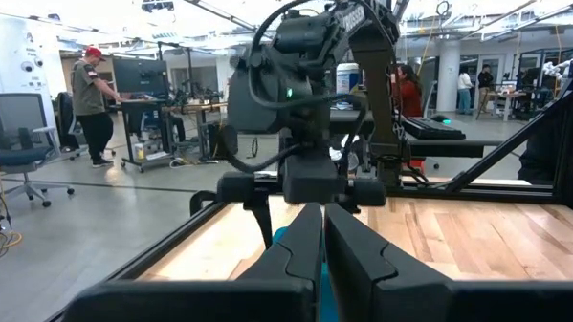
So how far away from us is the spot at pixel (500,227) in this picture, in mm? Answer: Roughly 560 mm from the viewpoint.
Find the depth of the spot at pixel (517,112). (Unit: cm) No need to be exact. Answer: About 428 cm.
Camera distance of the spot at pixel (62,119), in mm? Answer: Looks like 4255 mm.
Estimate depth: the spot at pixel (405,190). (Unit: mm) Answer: Looks like 725 mm.
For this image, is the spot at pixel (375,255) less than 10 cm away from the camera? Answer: yep
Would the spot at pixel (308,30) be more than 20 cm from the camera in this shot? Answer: yep
